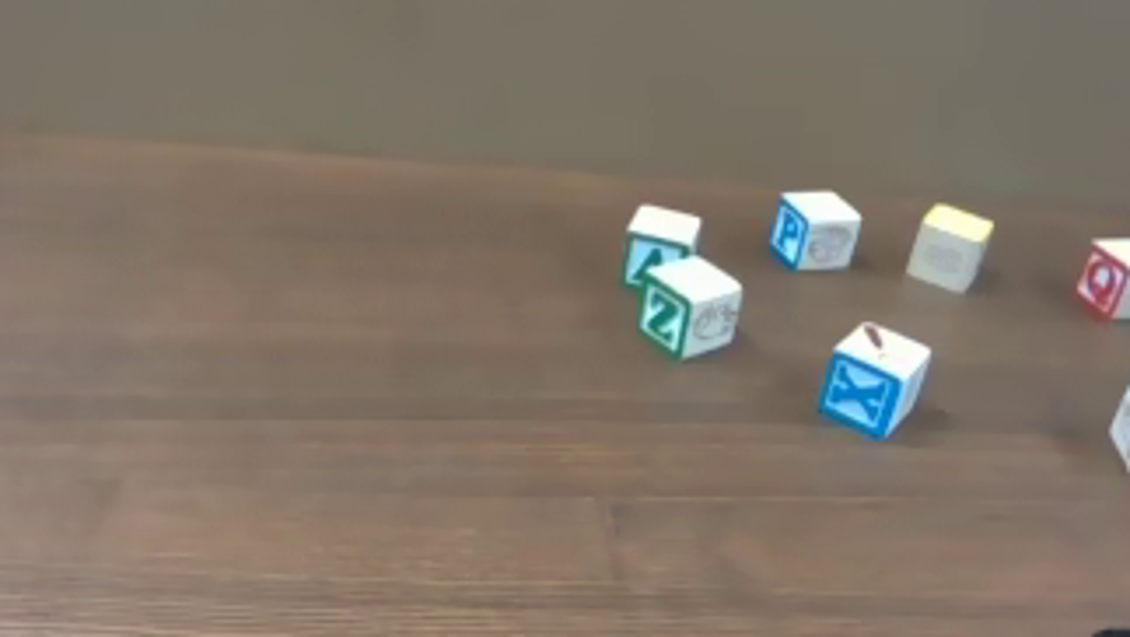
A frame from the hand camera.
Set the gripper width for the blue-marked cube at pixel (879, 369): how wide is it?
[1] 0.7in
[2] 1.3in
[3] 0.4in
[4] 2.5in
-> 2
